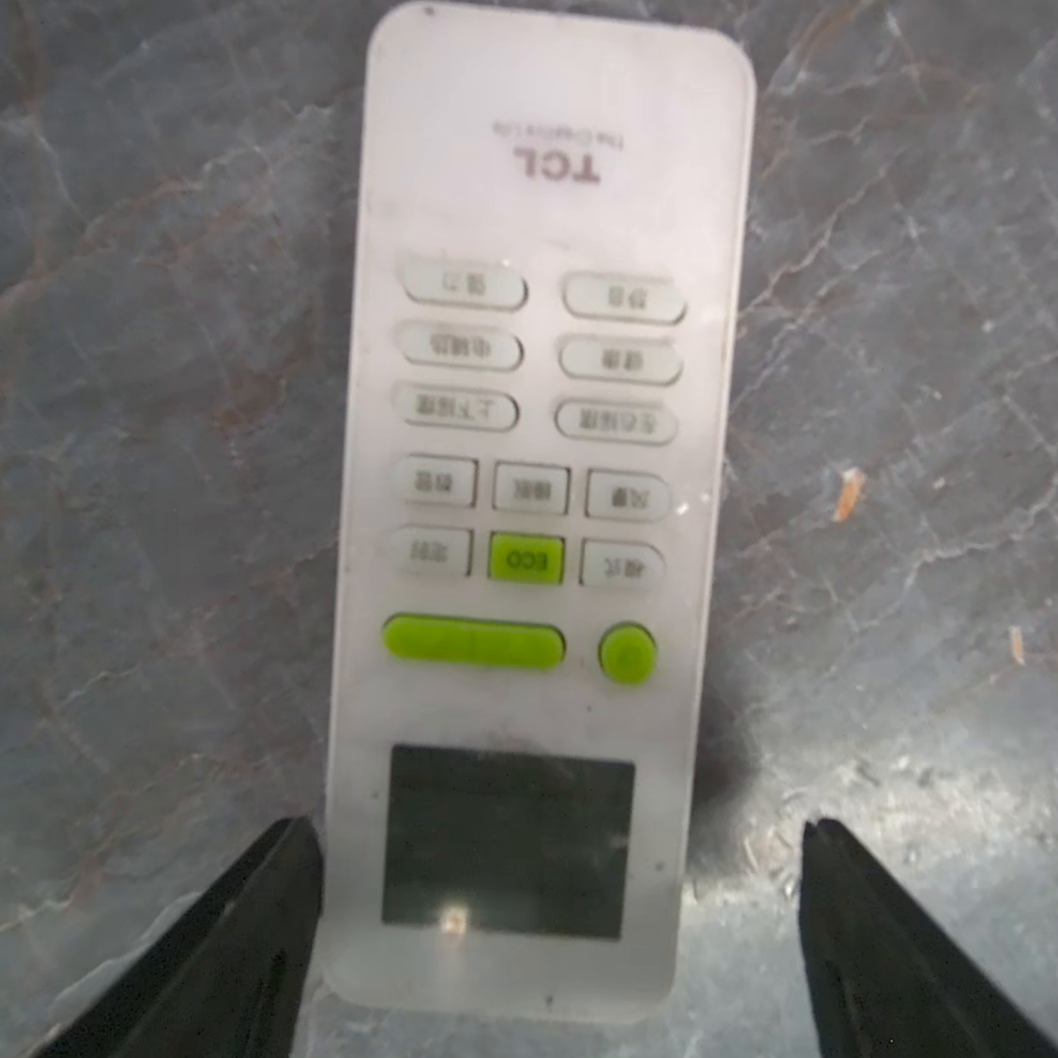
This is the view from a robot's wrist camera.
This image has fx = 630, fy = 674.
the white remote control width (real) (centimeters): 5.6
